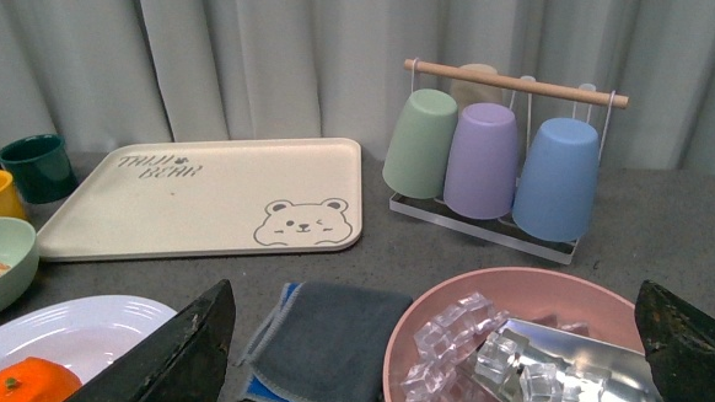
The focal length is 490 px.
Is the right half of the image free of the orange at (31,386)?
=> yes
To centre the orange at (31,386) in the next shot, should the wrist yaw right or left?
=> left
